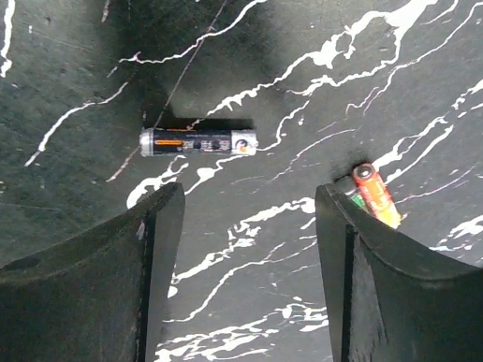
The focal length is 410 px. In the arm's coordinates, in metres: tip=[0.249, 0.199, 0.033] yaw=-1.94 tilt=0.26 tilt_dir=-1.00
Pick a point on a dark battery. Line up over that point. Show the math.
Dark battery: at (169, 141)
Spot straight below the gripper: (241, 159)
Gap right in the image: about -0.026 m
Gap up in the image: about 0.016 m
Image right, in the arm's axes = (cos(yaw), sin(yaw)) = (cos(-1.94), sin(-1.94)) = (-0.361, -0.933)
Image up, in the arm's axes = (-sin(yaw), cos(yaw)) = (0.933, -0.361)
Move = gap right * image right + gap up * image up = -0.026 * (-0.361, -0.933) + 0.016 * (0.933, -0.361) = (0.024, 0.018) m
Target = tip + move = (0.249, 0.199) + (0.024, 0.018) = (0.273, 0.217) m
Distance to move = sqrt(0.024^2 + 0.018^2) = 0.030 m
Lined up already (within 0.02 m)? 0.030 >= 0.02, so no
